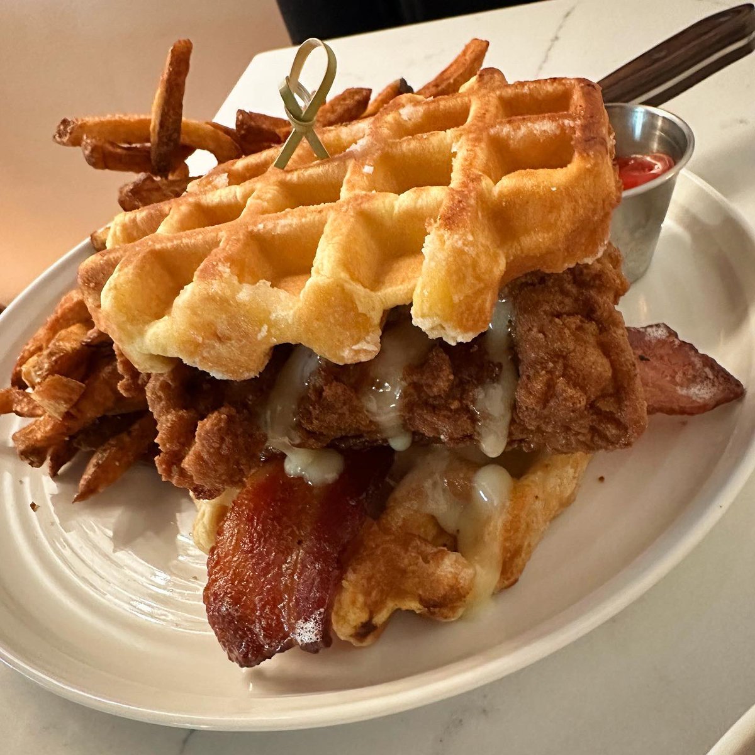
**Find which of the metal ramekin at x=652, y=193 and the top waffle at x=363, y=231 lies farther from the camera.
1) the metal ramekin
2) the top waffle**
1

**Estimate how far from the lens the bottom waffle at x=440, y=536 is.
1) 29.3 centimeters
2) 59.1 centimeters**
1

